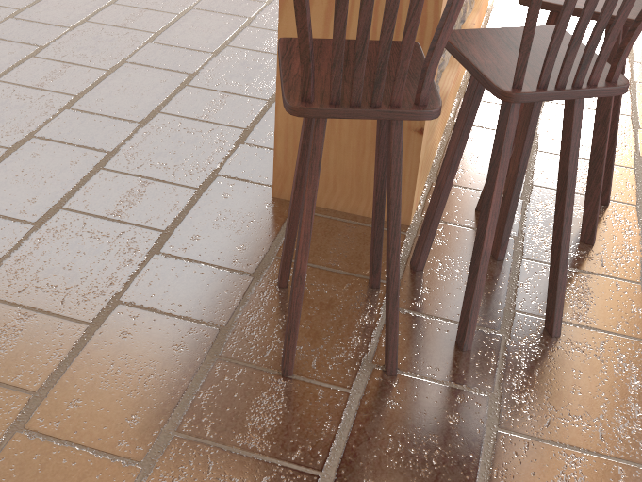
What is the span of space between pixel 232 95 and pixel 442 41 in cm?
212

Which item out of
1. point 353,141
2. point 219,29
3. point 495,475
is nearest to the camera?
point 495,475

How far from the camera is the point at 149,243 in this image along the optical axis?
289 centimetres

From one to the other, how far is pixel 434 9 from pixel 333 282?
94cm

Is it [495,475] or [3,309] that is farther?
[3,309]

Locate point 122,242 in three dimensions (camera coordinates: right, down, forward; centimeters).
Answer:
(-69, 1, 289)

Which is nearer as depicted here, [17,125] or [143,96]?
[17,125]

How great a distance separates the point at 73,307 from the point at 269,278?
2.06 feet

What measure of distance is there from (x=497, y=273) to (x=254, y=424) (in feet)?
3.49

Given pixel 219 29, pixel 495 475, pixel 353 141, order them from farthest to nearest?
1. pixel 219 29
2. pixel 353 141
3. pixel 495 475

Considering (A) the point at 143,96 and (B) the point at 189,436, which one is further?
(A) the point at 143,96

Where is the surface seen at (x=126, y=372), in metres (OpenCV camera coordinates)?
(-0.55, 0.37, 2.40)

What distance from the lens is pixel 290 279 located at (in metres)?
2.78

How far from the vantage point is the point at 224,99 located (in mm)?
3820

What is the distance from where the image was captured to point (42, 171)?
3.23m

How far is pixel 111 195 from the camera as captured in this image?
312 centimetres

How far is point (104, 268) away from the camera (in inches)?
109

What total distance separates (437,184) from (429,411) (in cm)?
72

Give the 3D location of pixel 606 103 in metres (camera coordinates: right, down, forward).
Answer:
(0.96, -0.46, 2.79)

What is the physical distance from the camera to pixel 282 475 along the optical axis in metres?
2.15

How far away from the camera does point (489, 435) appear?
7.53ft

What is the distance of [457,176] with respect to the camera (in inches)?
133

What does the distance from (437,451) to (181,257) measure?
1108 millimetres
